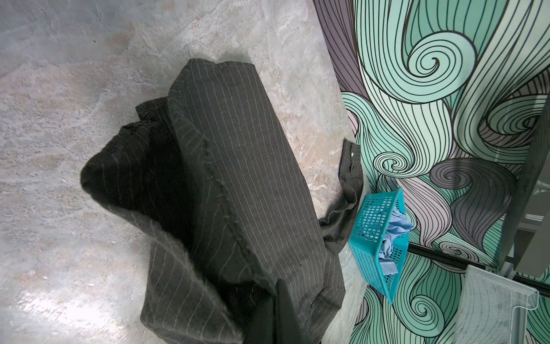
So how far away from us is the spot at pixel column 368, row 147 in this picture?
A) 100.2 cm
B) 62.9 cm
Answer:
B
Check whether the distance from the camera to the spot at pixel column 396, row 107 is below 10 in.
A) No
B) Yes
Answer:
A
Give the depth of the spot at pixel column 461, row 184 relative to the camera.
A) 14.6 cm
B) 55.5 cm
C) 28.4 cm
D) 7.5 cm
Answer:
B
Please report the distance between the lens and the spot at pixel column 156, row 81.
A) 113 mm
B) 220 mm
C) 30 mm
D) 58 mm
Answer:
B
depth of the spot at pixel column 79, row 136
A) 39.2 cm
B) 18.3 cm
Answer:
B
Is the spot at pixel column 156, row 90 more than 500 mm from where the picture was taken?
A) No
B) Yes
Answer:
A
